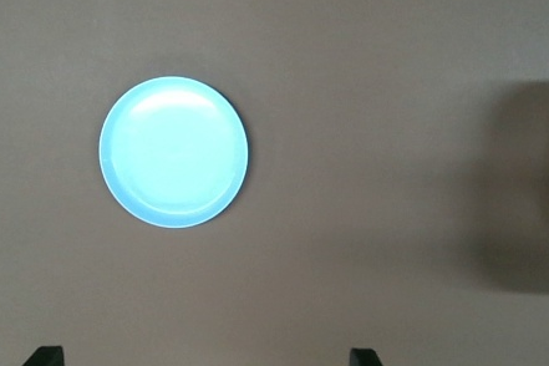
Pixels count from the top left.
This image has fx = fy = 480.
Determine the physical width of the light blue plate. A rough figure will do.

18 cm

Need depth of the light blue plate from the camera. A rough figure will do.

60 cm

